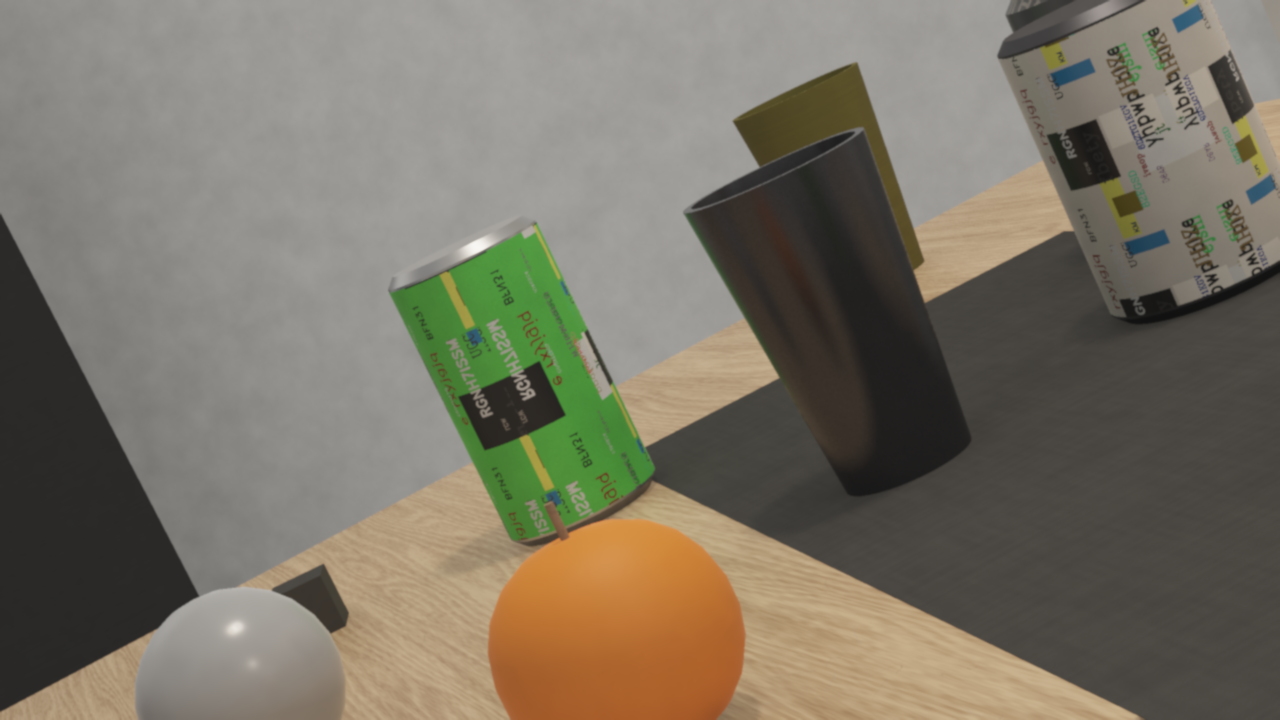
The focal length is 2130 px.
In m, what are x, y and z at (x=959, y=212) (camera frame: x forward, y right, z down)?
(1.199, 0.180, -0.083)

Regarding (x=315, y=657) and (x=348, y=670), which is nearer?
(x=315, y=657)

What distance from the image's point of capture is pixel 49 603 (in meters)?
3.034

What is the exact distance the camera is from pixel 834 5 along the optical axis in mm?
3177

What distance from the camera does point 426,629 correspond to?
31.83 inches

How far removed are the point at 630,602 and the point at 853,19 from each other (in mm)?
2738

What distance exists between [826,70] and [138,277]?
113.1cm

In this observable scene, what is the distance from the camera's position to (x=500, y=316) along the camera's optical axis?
0.833 m

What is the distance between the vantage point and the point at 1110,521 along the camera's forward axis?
0.561m

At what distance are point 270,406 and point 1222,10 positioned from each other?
158.0 cm

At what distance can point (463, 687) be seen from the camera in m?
0.702

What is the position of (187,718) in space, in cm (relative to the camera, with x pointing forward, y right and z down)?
(65.3, -13.9, 11.0)

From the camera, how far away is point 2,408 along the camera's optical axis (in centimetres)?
301.4

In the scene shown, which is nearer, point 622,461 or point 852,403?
point 852,403

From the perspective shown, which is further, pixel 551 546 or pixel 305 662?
pixel 305 662

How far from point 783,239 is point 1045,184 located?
0.516m

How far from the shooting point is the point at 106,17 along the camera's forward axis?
3298 mm
